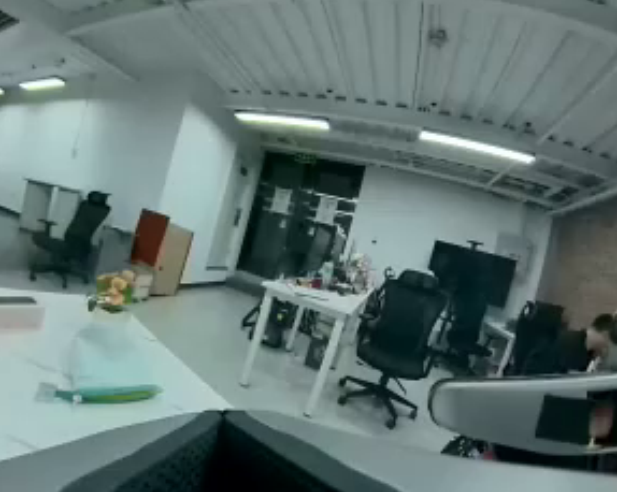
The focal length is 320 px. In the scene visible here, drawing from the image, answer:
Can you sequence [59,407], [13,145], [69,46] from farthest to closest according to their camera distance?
[13,145], [69,46], [59,407]

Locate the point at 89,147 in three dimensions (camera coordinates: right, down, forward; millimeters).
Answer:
(-2895, -1400, 3620)

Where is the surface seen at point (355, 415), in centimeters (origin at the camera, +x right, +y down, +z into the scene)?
(38.4, 121.5, 224.4)

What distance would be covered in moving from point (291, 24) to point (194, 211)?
2.58m

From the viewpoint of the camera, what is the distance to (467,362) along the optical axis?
4048 millimetres

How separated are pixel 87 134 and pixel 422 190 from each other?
4.88m

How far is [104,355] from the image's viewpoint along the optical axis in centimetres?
46.7

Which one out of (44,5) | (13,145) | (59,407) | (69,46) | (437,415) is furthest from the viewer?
(13,145)

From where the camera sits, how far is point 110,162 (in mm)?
3564

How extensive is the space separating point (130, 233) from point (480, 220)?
4695 millimetres

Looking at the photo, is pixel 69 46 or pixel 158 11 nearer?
pixel 158 11

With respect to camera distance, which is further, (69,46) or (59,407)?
(69,46)

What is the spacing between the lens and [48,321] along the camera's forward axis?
21.44 inches

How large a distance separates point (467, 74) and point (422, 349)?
234.6 cm

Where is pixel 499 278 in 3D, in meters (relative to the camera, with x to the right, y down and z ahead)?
(2.663, 0.425, 4.425)

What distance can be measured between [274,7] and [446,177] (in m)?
3.34

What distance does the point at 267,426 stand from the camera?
0.308ft

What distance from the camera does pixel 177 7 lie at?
205.5 centimetres

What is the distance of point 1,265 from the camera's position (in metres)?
2.40

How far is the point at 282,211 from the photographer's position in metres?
5.20

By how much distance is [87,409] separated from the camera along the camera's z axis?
0.35m

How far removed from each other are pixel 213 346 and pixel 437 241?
3503 mm

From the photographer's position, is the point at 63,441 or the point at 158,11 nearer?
the point at 63,441
